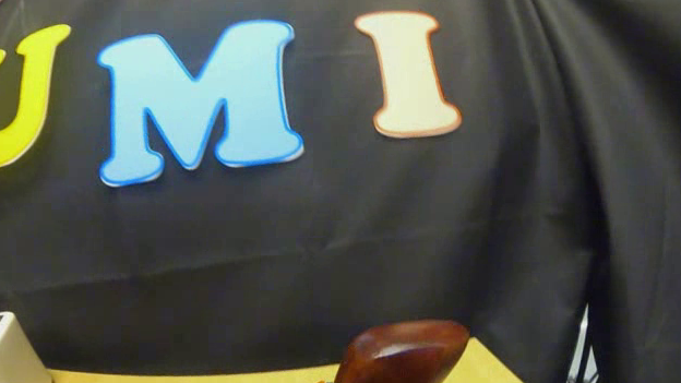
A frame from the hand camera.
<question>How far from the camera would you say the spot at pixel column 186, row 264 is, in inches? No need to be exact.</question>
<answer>22 in</answer>
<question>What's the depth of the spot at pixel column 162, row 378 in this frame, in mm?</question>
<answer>444 mm</answer>
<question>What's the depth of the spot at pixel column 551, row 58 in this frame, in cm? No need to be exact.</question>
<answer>60 cm</answer>
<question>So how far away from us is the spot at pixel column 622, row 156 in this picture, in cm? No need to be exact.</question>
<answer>48 cm</answer>
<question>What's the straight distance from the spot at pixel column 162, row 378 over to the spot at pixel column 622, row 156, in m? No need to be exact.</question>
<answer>0.90 m</answer>
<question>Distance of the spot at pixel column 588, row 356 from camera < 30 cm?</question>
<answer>no</answer>
